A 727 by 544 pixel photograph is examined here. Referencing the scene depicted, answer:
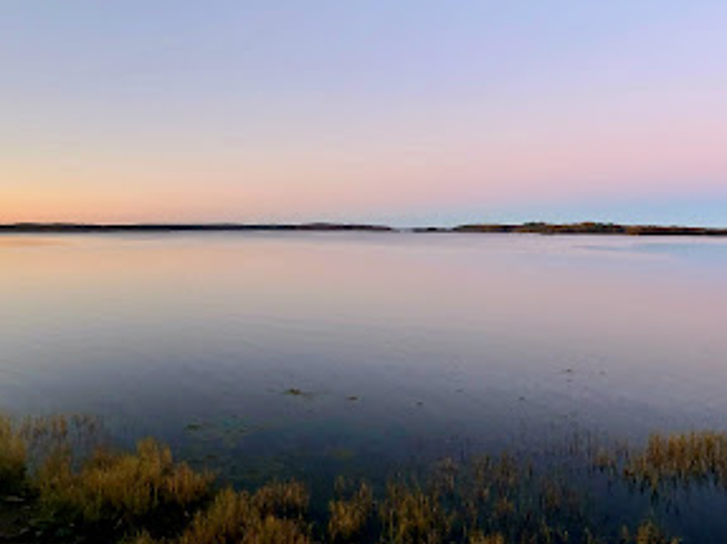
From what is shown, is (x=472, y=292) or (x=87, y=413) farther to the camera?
(x=472, y=292)

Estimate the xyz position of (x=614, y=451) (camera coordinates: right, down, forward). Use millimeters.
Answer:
(6369, 4565, 17087)

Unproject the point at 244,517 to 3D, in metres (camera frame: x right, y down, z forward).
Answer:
(-2.05, 4.29, 12.11)

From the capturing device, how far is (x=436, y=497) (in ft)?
45.5

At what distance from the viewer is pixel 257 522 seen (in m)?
11.7

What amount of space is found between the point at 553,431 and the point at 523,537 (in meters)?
7.49

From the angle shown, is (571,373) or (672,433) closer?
(672,433)

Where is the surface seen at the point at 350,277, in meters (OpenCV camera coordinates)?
(-1.23, 0.65, 76.62)

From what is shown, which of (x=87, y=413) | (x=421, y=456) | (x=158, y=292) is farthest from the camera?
(x=158, y=292)

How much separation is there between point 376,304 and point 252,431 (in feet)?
104

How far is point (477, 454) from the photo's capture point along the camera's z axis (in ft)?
56.0

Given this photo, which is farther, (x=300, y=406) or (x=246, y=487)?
(x=300, y=406)

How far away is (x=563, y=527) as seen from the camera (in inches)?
492

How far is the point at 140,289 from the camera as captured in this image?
5975 centimetres

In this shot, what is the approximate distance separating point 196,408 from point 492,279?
184 feet

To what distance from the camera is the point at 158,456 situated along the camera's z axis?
50.0 feet

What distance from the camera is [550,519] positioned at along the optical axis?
12914 mm

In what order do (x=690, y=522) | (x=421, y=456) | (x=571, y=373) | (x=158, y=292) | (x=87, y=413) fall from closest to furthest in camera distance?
(x=690, y=522), (x=421, y=456), (x=87, y=413), (x=571, y=373), (x=158, y=292)

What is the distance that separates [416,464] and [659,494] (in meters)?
5.47

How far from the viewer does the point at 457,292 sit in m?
60.4

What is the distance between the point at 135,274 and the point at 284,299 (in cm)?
3079

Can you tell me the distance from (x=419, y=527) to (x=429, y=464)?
432cm

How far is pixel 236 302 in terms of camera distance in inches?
2007
